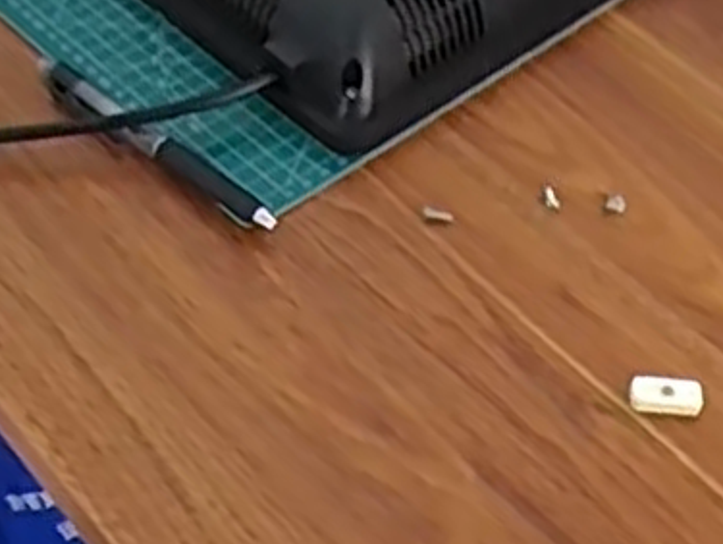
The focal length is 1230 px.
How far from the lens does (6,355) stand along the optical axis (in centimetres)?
45.1

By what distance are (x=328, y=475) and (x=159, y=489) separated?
0.058m

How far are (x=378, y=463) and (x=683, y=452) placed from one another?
4.34 inches

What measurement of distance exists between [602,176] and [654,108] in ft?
0.177

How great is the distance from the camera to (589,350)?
460mm

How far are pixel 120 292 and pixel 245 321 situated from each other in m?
0.050

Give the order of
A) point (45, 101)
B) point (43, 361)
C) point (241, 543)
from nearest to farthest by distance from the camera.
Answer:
point (241, 543) → point (43, 361) → point (45, 101)

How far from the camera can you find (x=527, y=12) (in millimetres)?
571

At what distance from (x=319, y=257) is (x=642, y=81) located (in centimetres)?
18.6

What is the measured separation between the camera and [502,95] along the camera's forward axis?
55.8cm

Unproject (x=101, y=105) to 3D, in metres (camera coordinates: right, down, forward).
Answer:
(-0.109, -0.070, 0.521)

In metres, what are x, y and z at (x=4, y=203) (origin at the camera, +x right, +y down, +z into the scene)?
(-0.145, -0.028, 0.506)

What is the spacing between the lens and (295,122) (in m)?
0.534

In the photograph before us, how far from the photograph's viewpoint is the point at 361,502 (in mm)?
418

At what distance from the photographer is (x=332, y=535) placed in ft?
1.340

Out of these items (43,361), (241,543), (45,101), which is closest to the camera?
(241,543)

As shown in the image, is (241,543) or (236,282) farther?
(236,282)

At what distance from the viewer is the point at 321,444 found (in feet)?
1.421

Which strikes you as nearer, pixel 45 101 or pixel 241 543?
pixel 241 543

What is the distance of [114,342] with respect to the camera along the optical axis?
45.4 centimetres

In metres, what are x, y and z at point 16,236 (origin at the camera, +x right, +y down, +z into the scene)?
(-0.137, -0.014, 0.493)

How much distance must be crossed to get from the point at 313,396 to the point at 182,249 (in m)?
0.086

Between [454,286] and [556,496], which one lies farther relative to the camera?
[454,286]
